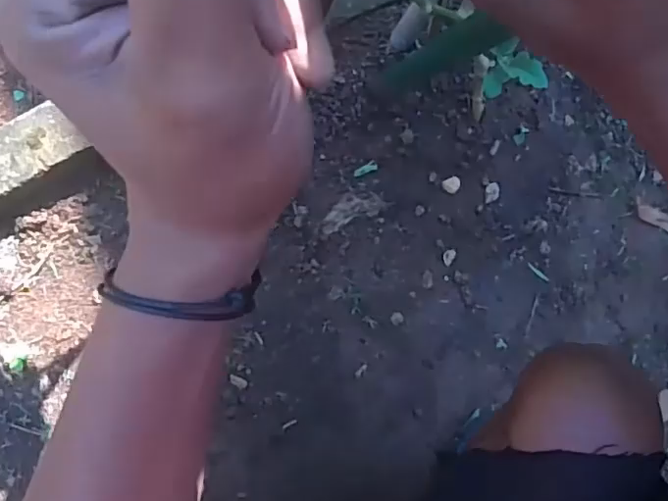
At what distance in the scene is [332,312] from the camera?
754 millimetres

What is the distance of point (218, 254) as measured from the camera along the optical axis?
0.163 meters

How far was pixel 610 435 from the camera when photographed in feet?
1.063

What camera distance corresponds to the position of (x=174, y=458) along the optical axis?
216 millimetres

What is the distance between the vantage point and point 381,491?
2.424 ft

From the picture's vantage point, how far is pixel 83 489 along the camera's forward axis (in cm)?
20.3

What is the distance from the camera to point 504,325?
819 millimetres

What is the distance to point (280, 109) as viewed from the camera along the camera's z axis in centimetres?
12.3

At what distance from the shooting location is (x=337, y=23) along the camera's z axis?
73.7 cm
